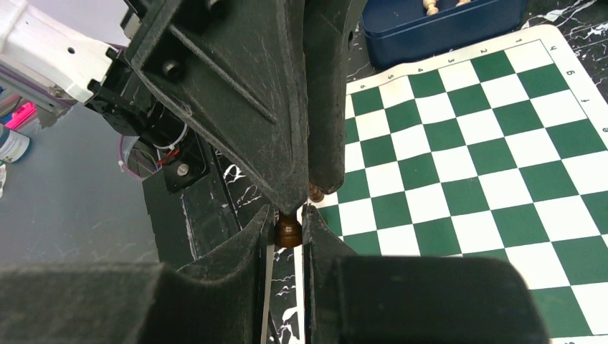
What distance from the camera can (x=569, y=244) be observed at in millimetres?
266

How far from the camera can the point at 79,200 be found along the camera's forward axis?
521 millimetres

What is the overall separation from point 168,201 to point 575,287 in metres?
0.465

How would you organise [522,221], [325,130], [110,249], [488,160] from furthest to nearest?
[110,249] > [488,160] > [522,221] > [325,130]

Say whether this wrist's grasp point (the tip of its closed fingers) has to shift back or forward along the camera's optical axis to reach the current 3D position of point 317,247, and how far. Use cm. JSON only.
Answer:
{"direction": "back", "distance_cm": 5.9}

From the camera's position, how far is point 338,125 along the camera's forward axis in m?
0.144

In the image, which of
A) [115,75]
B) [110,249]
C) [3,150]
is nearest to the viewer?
[115,75]

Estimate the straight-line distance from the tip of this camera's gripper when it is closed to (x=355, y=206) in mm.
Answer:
207

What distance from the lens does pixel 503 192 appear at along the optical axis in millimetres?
300

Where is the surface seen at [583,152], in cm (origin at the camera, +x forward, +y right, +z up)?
(29.0, 26.3, 2.2)

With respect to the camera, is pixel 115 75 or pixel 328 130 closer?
pixel 328 130

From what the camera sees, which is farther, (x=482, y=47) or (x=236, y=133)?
(x=482, y=47)

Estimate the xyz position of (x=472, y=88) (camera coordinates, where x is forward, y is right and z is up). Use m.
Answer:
(0.353, 0.193, 0.099)

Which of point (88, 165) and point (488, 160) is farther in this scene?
point (88, 165)

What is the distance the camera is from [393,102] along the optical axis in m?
0.382

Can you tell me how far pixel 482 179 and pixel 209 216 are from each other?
32.5 cm

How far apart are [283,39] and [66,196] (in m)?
0.597

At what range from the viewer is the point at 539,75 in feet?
1.092

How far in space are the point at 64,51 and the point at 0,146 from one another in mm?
443

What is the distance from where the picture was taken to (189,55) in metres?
0.122

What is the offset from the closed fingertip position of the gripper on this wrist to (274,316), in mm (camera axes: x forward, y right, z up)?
(181, -24, -133)

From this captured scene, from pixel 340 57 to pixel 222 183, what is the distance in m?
0.319

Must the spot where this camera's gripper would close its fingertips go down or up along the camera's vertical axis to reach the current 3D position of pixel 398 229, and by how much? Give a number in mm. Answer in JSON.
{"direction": "down", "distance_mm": 38}

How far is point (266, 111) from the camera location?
119 mm

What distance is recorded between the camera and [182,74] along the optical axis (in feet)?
0.411

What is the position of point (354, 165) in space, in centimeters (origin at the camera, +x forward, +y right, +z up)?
(36.7, 5.9, 1.2)

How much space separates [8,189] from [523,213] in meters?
0.852
